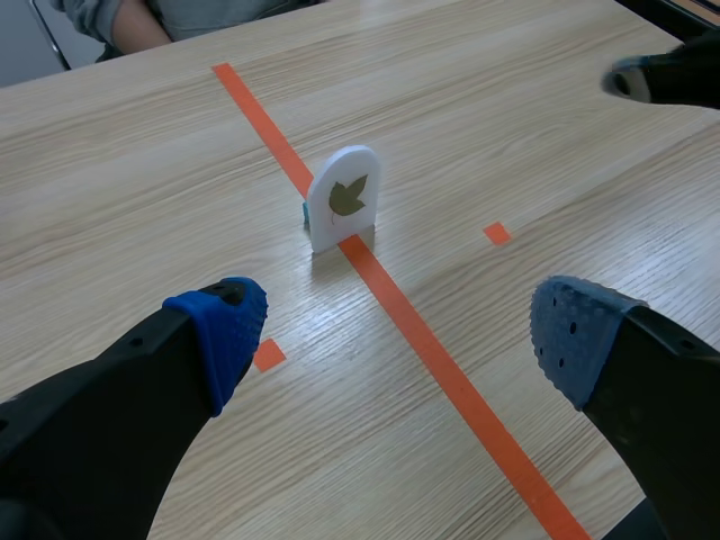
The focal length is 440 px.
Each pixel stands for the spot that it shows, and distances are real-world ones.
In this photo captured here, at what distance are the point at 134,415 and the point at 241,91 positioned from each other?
0.443 m

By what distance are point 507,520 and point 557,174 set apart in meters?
0.304

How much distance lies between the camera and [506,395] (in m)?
0.307

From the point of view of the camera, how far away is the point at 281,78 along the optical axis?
0.468m

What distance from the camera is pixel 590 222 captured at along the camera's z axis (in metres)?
0.391

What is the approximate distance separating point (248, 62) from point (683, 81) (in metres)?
0.405

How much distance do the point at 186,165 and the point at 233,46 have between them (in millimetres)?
183

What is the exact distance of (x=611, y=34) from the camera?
1.774ft

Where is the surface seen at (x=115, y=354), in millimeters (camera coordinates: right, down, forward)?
(-45, 14, 79)

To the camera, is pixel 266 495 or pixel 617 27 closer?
pixel 266 495

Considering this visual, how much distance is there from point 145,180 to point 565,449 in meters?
0.395

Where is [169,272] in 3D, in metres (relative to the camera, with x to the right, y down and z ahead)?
(-0.152, -0.005, 0.343)

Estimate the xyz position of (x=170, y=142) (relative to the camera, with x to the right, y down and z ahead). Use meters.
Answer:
(-0.182, -0.128, 0.413)

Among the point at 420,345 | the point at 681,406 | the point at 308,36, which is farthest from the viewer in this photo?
the point at 308,36

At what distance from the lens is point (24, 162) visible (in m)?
0.391

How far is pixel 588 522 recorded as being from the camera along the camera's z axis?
10.54 inches

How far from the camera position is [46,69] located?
75.2cm

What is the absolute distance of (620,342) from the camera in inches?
3.46

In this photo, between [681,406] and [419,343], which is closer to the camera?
[681,406]

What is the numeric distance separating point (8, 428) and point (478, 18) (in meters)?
0.623

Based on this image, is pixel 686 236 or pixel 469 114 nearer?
pixel 686 236

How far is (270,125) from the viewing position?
432mm

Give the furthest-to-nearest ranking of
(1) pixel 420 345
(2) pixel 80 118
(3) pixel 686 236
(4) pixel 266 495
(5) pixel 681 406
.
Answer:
(2) pixel 80 118 → (3) pixel 686 236 → (1) pixel 420 345 → (4) pixel 266 495 → (5) pixel 681 406
